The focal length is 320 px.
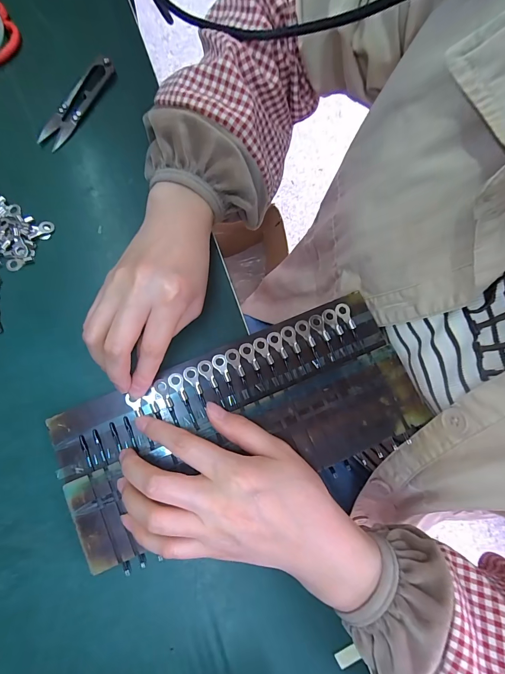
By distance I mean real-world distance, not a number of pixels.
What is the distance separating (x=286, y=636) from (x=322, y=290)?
0.984ft

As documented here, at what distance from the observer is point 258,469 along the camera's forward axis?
0.195 meters

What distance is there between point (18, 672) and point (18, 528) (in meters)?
0.092

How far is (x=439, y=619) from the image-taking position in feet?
0.583

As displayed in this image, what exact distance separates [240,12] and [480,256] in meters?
0.253

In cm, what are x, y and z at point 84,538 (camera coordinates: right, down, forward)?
(-11.8, 14.1, 19.8)

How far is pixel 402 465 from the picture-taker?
27.0 cm

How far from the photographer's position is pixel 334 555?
0.192 m

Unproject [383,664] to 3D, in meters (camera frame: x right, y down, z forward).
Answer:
(0.077, 0.198, 0.186)

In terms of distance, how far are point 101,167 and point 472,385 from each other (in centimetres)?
33.4

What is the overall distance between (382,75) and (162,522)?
0.332 meters

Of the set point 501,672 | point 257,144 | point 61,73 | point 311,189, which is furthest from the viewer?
point 311,189

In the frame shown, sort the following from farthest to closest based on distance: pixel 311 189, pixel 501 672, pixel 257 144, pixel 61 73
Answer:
pixel 311 189 → pixel 61 73 → pixel 257 144 → pixel 501 672

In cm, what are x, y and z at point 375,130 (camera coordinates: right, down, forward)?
(8.2, -14.1, 25.6)

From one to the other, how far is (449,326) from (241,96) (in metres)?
0.219

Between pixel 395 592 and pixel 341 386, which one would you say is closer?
pixel 395 592

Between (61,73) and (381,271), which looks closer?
(381,271)

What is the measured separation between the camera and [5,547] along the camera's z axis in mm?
198

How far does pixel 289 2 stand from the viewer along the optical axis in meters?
0.265

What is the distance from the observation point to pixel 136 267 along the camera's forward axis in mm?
204

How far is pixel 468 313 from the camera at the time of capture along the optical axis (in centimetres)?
22.8

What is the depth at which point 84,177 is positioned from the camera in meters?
0.286

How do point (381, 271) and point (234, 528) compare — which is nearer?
point (234, 528)
